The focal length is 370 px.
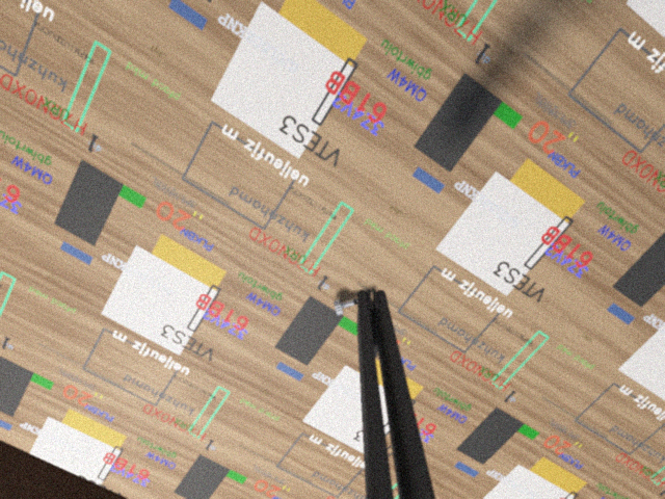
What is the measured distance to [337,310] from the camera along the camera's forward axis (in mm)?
258

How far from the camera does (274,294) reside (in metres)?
0.27

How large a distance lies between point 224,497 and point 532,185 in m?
0.35

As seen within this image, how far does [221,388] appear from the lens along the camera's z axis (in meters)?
0.29

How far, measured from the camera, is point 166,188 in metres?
0.25

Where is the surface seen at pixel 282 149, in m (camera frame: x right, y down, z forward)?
(-0.032, -0.064, 0.237)

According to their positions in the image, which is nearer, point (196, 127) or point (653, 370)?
point (196, 127)

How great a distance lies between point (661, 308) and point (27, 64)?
1.482 ft

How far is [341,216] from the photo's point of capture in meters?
0.25

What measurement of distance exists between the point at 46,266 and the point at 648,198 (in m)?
0.41

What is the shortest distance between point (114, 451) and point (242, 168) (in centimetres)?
26.6

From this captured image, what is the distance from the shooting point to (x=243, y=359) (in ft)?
0.93

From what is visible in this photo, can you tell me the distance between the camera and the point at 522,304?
268 millimetres

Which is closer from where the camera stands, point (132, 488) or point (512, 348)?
point (512, 348)

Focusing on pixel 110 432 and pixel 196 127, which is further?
pixel 110 432

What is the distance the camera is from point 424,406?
0.30m

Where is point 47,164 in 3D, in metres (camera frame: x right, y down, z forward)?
(-0.187, -0.055, 0.242)
